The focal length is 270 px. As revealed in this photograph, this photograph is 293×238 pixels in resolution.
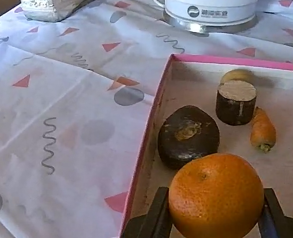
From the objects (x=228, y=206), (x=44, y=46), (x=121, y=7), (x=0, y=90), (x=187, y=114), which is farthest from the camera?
(x=121, y=7)

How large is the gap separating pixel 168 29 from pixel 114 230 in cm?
28.7

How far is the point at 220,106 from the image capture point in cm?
22.2

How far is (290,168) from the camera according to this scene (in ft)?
0.603

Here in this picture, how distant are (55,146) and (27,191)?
0.049 meters

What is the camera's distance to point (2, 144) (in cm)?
23.5

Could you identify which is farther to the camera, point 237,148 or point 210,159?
point 237,148

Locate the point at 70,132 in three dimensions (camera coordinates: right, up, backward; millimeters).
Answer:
(-69, -12, -239)

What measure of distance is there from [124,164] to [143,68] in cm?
13.2

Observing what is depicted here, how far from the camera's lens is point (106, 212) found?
17.8 cm

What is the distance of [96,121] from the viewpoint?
24.7 centimetres

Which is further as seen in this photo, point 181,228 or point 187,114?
point 187,114

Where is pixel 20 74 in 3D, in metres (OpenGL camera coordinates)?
(-0.168, 0.056, -0.325)

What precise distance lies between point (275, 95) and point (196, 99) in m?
0.081

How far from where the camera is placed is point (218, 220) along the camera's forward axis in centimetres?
9.1

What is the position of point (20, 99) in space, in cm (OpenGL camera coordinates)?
(-14.6, 2.2, -28.5)

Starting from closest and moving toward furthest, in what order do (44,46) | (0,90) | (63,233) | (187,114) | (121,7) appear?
(63,233) < (187,114) < (0,90) < (44,46) < (121,7)

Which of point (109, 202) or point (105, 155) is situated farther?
point (105, 155)

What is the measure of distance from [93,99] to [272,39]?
10.08 inches

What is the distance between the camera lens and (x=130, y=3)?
0.462 meters

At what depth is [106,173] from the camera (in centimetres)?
20.3

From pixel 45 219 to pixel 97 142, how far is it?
0.263 ft

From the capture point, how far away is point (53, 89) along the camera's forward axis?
29.1 centimetres
